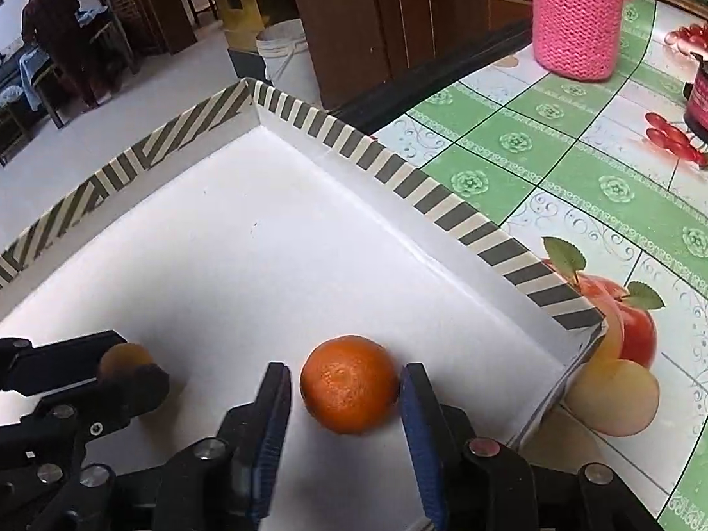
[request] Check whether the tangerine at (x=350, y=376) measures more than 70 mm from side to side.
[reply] no
